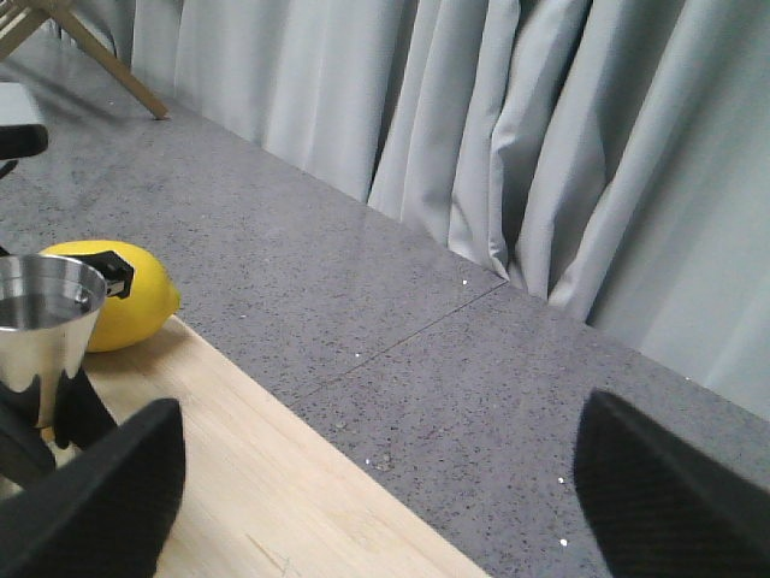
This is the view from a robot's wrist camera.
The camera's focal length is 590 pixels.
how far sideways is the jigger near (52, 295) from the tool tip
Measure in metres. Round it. left by 0.12m
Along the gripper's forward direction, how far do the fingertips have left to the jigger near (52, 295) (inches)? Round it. approx. 4in
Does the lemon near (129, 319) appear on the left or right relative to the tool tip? left
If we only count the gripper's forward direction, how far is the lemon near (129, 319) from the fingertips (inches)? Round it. approx. 8in
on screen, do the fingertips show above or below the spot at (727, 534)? above
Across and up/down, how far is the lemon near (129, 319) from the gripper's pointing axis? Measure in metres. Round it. left by 0.14m, then down by 0.07m
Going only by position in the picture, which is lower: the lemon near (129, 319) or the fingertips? the fingertips
